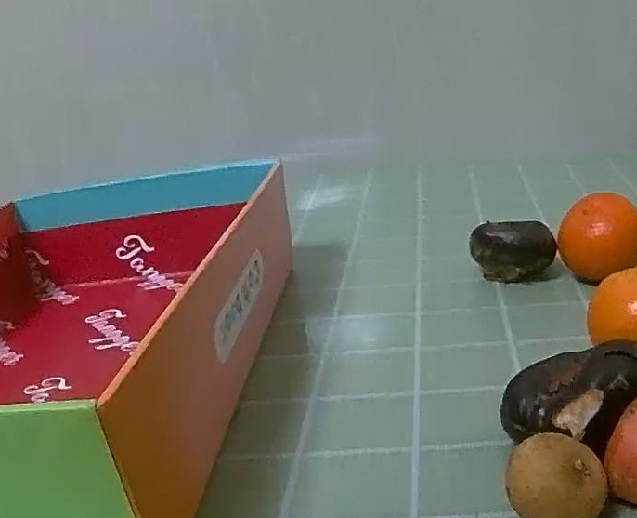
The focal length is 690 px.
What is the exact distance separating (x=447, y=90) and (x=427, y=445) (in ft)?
1.322

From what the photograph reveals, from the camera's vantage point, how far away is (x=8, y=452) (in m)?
0.146

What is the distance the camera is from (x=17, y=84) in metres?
0.612

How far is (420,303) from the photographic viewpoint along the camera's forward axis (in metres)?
0.307

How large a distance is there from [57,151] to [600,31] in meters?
0.490

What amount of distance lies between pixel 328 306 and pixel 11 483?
0.617 feet

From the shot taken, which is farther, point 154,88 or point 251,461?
point 154,88

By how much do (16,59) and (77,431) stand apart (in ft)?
1.867

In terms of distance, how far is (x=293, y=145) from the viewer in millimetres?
590

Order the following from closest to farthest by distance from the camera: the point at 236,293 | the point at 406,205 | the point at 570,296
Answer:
the point at 236,293 → the point at 570,296 → the point at 406,205

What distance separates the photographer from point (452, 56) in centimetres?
54.2

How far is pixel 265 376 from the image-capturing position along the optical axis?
26.4 cm

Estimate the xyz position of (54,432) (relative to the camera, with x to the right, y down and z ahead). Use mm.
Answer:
(-59, 36, 143)

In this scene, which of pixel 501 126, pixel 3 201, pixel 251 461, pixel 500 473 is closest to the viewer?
pixel 500 473

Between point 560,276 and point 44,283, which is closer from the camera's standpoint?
point 560,276

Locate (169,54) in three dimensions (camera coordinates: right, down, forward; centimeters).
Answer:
(-13.0, -18.0, 58.1)

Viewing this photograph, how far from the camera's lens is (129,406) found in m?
0.154

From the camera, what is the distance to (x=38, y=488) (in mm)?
150

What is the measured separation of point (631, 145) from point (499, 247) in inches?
12.04

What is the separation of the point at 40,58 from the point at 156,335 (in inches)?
20.61

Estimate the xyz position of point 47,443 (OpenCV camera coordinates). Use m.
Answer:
(-0.061, 0.039, 0.144)

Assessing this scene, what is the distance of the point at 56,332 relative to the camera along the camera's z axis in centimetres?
32.7

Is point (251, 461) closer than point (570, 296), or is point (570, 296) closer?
point (251, 461)
